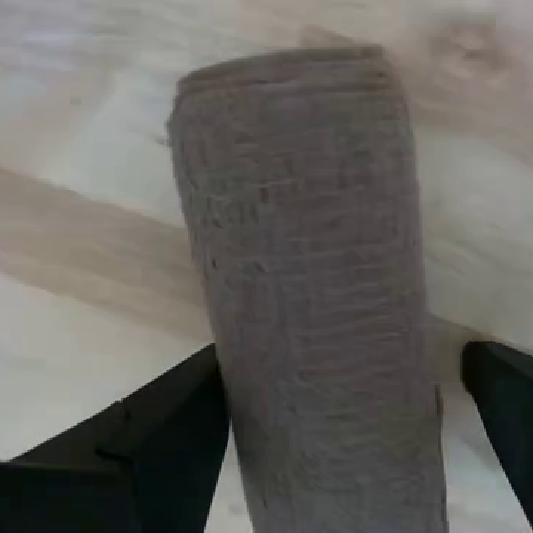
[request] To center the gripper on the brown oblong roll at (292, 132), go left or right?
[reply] Left
